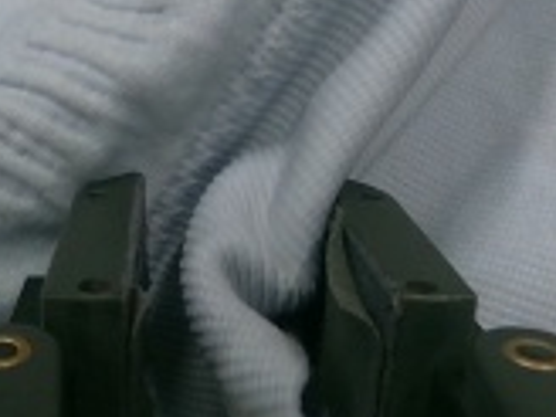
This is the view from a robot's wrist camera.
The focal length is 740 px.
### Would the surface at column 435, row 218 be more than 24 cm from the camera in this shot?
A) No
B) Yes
A

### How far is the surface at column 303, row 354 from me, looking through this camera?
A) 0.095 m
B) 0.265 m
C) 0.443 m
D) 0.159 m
A

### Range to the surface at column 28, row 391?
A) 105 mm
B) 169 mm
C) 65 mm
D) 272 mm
C

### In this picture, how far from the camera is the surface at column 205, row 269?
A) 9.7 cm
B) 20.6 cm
A

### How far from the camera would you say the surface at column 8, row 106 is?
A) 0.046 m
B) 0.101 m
B

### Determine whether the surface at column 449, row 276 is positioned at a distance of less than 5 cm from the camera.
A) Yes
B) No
B

